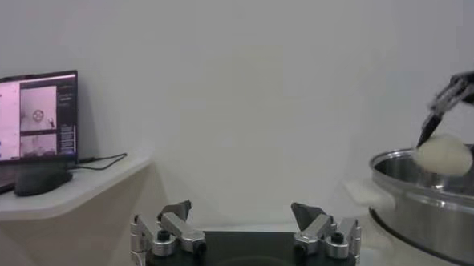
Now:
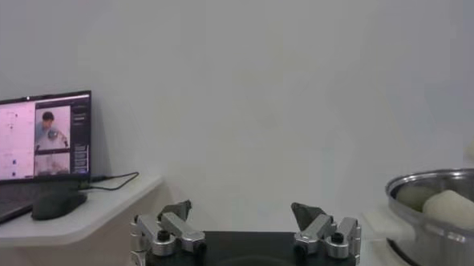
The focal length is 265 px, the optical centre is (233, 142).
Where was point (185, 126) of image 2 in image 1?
[174, 106]
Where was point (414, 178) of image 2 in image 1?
[398, 154]
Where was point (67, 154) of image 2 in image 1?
[54, 135]
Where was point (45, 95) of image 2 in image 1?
[29, 75]
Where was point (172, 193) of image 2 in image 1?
[162, 177]
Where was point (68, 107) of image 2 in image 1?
[54, 87]
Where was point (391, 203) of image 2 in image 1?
[375, 175]
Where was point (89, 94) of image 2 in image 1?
[75, 74]
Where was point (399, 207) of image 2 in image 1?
[382, 178]
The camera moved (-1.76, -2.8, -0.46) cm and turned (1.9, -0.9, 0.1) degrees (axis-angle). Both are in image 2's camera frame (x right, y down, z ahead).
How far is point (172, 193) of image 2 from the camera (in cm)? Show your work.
Same point in image 1: (162, 177)
Lens distortion: small
With the camera's turn undone = (162, 177) rotated by (-1.9, 0.9, -0.1) degrees = (166, 186)
Disparity in y = 186 − 193 = -7 px, too small to triangulate
Depth ≈ 74.0 cm
